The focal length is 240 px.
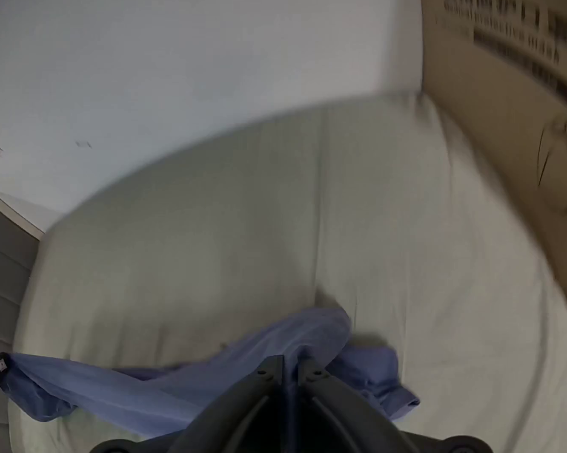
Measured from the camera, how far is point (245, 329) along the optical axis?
0.858 feet

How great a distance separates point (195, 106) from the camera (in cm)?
52.0

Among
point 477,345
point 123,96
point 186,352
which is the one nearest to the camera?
point 477,345

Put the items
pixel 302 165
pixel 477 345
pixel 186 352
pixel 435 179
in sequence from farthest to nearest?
pixel 302 165 > pixel 435 179 > pixel 186 352 > pixel 477 345

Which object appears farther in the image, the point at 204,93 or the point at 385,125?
the point at 204,93

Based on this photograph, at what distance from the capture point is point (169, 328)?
287 mm

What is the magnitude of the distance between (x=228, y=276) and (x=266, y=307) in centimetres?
7.1

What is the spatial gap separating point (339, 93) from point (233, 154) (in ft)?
0.990

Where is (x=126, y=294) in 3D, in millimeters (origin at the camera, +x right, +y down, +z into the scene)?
(-268, 107, 345)

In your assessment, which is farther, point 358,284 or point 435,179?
point 435,179

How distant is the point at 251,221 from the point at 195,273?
4.43 inches

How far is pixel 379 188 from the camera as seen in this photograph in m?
0.335

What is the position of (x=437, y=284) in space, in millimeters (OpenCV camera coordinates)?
(175, 61, 233)

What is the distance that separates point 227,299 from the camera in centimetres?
29.0

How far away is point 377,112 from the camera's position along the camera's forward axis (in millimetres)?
457

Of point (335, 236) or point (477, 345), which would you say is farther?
point (335, 236)

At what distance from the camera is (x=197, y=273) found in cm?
32.9

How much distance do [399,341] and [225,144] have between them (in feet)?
1.619

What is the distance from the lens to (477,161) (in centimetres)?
32.3

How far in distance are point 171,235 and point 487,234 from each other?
1.590 ft

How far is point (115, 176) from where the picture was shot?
24.50 inches

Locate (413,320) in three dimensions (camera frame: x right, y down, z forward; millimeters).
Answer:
(139, 96, 218)

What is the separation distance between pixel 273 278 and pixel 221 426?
0.241m
